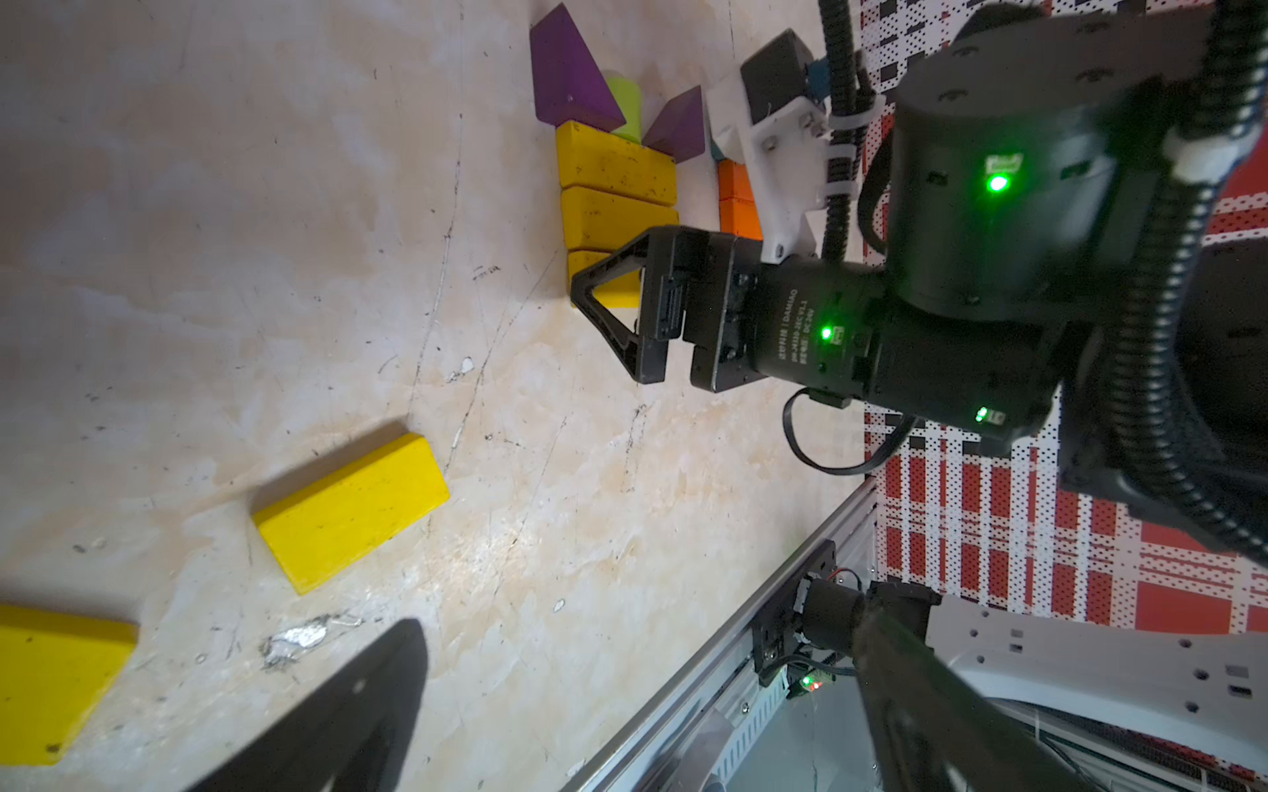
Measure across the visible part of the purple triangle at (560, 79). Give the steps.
Physical size ≈ 3.4 cm
Opposite edges: (534, 94), (594, 62)
Size in the image = sqrt((594 - 534)^2 + (94 - 62)^2) = 68 px
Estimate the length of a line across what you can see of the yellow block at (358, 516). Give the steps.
Physical size ≈ 3.2 cm
Opposite edges: (335, 472), (375, 547)
Size in the image = sqrt((375 - 335)^2 + (547 - 472)^2) = 85 px
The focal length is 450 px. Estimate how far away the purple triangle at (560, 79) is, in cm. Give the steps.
Distance from the camera = focal length * physical size / size in the image = 450 * 3.4 / 68 = 22.5 cm
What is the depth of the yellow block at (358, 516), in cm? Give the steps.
Distance from the camera = focal length * physical size / size in the image = 450 * 3.2 / 85 = 16.9 cm
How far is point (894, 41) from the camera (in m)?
0.617
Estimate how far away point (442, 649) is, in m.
0.210
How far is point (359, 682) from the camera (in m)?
0.076
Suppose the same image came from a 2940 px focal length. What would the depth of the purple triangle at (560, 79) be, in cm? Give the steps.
Distance from the camera = focal length * physical size / size in the image = 2940 * 3.4 / 68 = 147.0 cm
